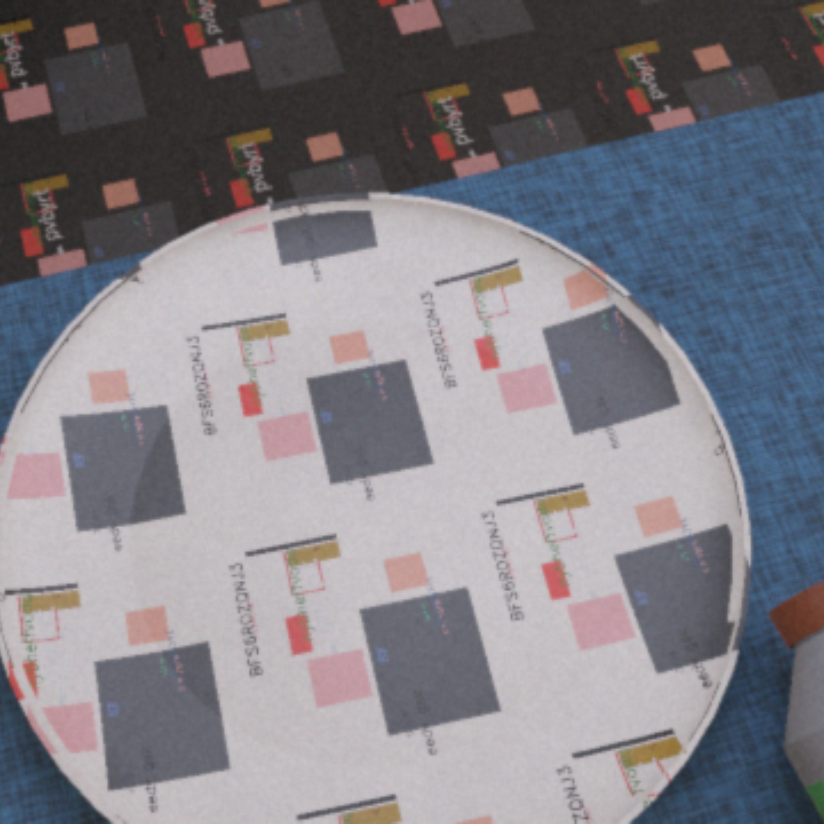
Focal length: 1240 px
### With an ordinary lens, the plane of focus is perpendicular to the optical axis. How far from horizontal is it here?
roughly 25 deg

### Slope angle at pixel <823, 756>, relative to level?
roughly 67 deg

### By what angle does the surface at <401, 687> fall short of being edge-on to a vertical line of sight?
roughly 90 deg

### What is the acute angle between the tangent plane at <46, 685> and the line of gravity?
roughly 64 deg

